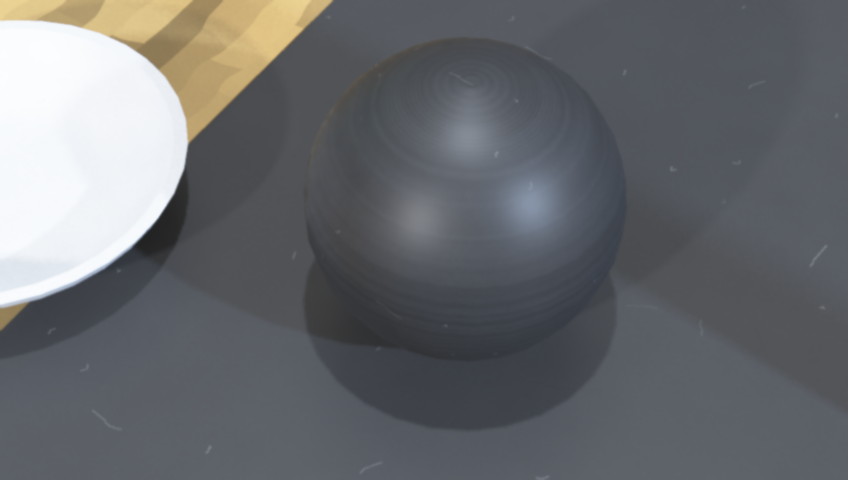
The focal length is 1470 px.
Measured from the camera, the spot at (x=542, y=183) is 10.8 in away.
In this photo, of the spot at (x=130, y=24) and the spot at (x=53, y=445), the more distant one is the spot at (x=130, y=24).
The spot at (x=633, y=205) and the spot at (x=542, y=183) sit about 3.2 in from each other.
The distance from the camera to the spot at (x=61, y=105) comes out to 14.1 in.
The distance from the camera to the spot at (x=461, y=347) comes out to 11.4 in.
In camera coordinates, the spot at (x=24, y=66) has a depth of 14.2 in.
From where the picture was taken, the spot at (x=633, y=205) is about 13.8 in away.
